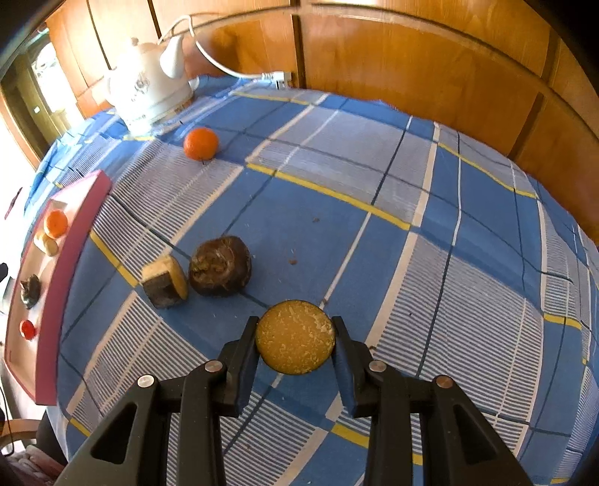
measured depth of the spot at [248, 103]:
286 mm.
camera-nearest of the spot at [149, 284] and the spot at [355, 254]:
The spot at [149, 284].
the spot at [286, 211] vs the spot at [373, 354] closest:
The spot at [373, 354].
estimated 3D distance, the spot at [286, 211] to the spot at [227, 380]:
141 mm.
